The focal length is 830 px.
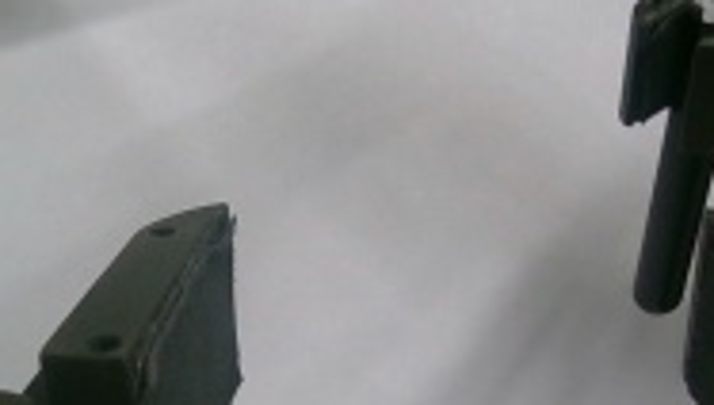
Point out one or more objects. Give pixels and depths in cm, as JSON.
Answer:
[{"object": "brush", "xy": [689, 166], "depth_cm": 17.3}]

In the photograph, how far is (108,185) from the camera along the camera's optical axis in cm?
21.7

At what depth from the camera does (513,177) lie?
33.0 cm

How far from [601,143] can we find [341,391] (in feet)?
0.730

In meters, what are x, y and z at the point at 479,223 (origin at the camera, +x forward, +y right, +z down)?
(0.298, 0.044, 0.008)

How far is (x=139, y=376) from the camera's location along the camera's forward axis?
2.86 inches

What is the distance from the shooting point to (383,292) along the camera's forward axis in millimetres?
250

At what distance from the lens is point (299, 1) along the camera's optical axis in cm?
32.1

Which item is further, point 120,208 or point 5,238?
point 120,208

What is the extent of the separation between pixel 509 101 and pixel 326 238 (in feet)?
0.483

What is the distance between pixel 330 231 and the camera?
0.831 ft

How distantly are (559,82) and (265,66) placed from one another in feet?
0.572

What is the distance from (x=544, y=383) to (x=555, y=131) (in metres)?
0.143

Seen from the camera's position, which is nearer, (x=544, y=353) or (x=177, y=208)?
(x=177, y=208)

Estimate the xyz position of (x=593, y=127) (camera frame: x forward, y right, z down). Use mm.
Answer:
(393, 112, -35)

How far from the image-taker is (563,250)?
31.9cm

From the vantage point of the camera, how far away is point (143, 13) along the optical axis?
267 mm

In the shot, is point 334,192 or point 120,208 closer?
point 120,208
